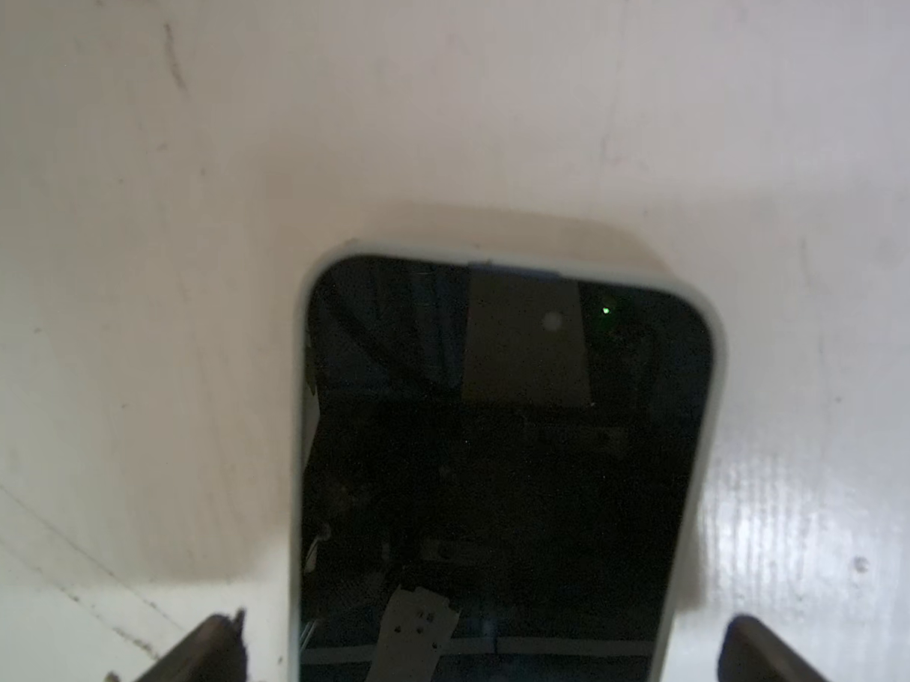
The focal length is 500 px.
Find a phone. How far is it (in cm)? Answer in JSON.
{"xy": [507, 393], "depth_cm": 9.2}
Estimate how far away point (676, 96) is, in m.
0.085
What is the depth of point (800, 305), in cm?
9.1
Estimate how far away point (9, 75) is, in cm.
9.4
